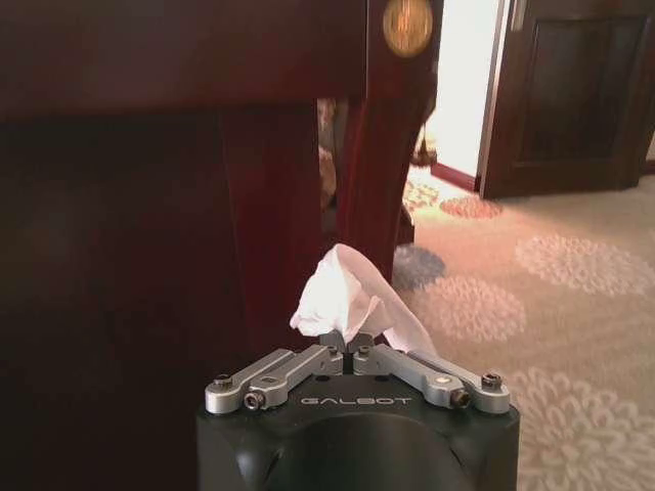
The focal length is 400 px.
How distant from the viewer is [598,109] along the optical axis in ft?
6.051

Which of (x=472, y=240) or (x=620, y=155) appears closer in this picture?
(x=472, y=240)

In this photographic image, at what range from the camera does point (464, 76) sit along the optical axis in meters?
2.007

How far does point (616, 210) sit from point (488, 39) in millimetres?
969

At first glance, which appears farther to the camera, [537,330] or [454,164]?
[454,164]

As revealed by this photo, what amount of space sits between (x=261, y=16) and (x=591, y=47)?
200.9cm

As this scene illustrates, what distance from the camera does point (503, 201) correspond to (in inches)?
76.46

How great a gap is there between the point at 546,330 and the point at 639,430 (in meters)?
0.315

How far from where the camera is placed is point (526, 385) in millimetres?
893

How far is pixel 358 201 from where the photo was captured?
17.12 inches

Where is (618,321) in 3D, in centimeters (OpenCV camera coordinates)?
(80.5, 20.1, 108.0)

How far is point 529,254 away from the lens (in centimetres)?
145.5

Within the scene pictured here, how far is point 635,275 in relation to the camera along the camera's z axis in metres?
1.290

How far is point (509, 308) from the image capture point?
1.159 metres

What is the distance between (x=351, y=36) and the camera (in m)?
0.308

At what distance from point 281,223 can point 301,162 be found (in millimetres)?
131

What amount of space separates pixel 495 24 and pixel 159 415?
194.5 centimetres

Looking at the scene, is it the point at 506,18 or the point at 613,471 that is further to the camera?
the point at 506,18

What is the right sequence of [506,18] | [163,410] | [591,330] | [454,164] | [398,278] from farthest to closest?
[454,164] → [506,18] → [398,278] → [591,330] → [163,410]

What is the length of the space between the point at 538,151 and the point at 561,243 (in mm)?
600

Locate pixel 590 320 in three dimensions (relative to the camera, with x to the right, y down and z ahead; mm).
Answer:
(733, 200, 1090)

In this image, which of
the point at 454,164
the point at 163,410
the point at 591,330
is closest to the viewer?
the point at 163,410

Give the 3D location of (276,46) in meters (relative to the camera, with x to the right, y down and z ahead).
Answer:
(-0.035, -0.151, 0.298)
